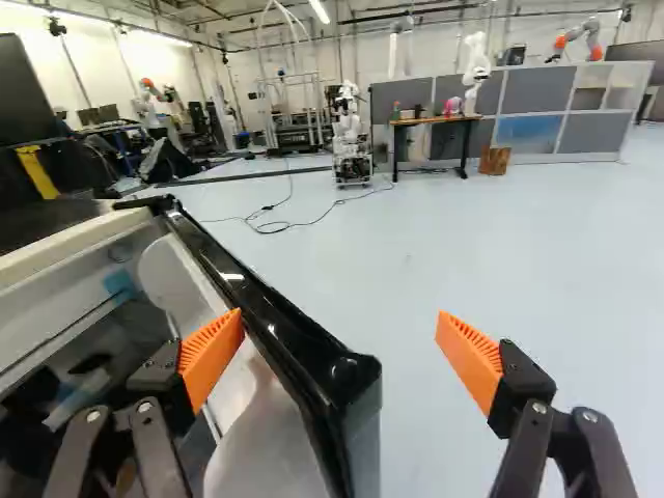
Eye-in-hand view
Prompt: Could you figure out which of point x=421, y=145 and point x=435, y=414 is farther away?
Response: point x=421, y=145

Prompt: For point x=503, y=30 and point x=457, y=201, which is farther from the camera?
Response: point x=503, y=30

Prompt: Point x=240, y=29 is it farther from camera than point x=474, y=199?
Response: yes

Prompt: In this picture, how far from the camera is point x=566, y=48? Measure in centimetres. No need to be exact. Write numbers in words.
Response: two hundred ninety-three centimetres

